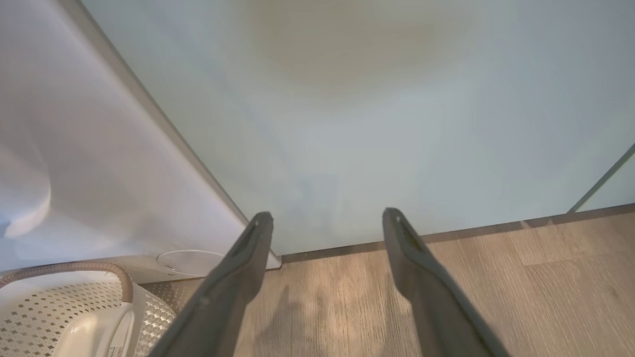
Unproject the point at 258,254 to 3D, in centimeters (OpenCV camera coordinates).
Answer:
(-1.9, 2.4, 8.6)

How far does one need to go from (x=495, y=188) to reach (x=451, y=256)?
18.3 centimetres

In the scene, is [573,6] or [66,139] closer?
[573,6]

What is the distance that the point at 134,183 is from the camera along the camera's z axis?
0.789 feet

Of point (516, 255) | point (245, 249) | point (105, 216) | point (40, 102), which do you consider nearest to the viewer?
point (245, 249)

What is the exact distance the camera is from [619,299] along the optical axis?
339 mm

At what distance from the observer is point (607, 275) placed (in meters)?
0.361

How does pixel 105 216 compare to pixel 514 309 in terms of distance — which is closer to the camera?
pixel 105 216

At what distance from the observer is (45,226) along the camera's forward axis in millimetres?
294

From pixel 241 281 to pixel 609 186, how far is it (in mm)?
442

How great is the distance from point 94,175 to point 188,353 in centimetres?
24.1

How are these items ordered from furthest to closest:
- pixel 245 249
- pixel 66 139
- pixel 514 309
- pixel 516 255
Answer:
1. pixel 516 255
2. pixel 514 309
3. pixel 66 139
4. pixel 245 249

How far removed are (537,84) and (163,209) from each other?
0.340 m

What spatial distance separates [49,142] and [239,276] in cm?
22.2

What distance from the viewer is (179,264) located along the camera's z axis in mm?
396

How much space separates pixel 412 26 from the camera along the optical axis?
0.148 metres

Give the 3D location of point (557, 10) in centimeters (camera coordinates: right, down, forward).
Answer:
(13.7, -9.6, 14.2)

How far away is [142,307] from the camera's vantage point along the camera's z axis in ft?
1.138

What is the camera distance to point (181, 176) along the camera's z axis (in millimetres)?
237

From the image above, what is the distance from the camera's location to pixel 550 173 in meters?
0.270

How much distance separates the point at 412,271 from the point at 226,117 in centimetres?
16.0

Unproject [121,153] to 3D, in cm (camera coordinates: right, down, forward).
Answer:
(-15.2, -1.9, 21.2)

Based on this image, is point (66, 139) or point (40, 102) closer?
point (40, 102)
